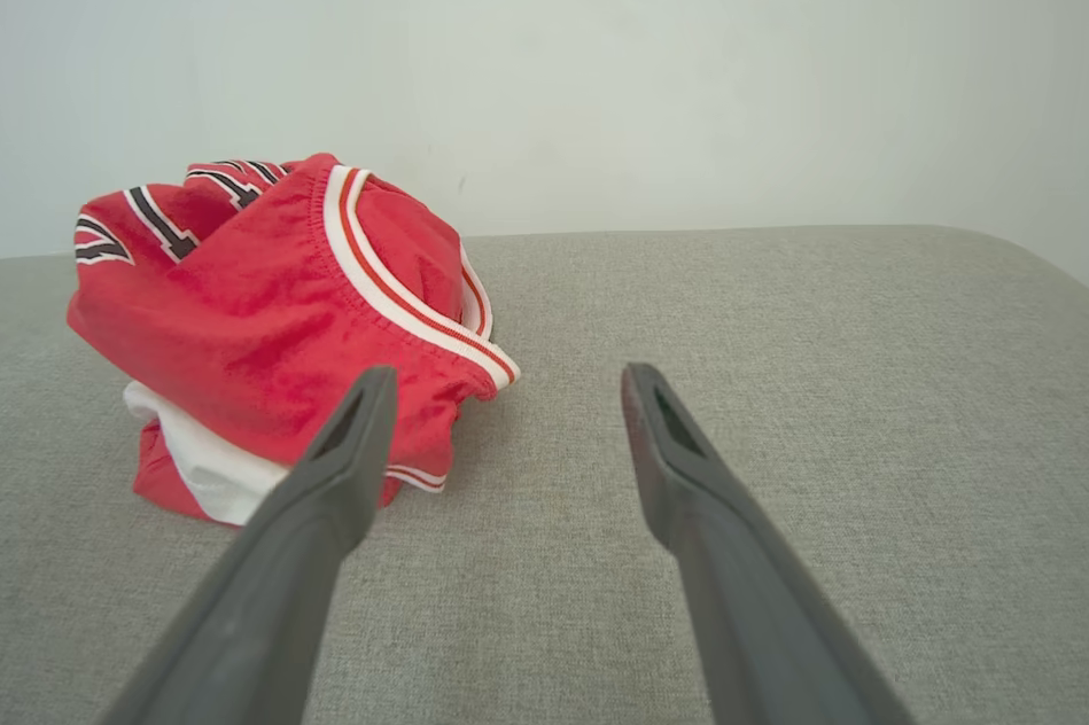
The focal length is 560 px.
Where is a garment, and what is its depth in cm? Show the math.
Location: (275, 275)
Edges: (110, 360), (489, 304)
Span in pixels = sqrt((489 - 110)^2 + (360 - 304)^2) = 383 px
True span: about 16.0 cm
Distance from the camera = focal length * true span / span in pixels = 560 * 16.0 / 383 = 23.4 cm
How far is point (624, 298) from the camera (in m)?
0.35
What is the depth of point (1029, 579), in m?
0.19
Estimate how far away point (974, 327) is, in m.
0.32
